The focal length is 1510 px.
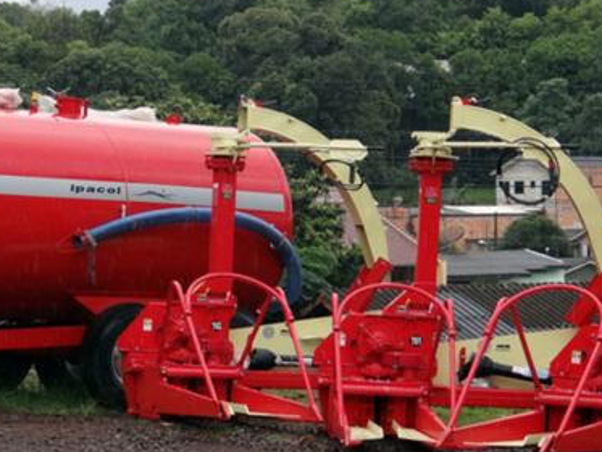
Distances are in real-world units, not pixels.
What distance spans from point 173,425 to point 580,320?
3604 mm

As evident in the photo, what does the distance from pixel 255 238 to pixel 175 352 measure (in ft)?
8.40

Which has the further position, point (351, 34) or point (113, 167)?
point (351, 34)

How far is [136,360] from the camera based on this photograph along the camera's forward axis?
13395mm

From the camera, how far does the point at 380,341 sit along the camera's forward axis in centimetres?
1201

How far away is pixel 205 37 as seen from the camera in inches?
2614

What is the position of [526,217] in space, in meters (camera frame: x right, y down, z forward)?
(9.34, -0.36, 62.16)

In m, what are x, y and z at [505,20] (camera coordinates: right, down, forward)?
(9.31, -9.39, 68.35)

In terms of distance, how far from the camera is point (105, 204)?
14732 mm

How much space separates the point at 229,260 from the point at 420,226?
184 centimetres

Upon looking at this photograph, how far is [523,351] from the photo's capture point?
1186cm

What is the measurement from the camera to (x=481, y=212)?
57.3 meters

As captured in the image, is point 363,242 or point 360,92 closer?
point 363,242

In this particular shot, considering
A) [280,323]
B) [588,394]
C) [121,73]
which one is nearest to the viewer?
[588,394]

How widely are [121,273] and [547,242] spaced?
47.9 meters

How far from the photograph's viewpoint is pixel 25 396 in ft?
50.4

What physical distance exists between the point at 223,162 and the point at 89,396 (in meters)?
2.92

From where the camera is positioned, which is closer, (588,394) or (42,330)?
(588,394)

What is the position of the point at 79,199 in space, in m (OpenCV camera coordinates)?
(-2.07, -0.25, 14.57)

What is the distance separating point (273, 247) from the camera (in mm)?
15607

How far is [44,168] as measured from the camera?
567 inches

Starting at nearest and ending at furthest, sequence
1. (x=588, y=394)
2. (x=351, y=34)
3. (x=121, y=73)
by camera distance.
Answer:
(x=588, y=394), (x=121, y=73), (x=351, y=34)

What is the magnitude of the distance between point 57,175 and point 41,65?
53097 mm
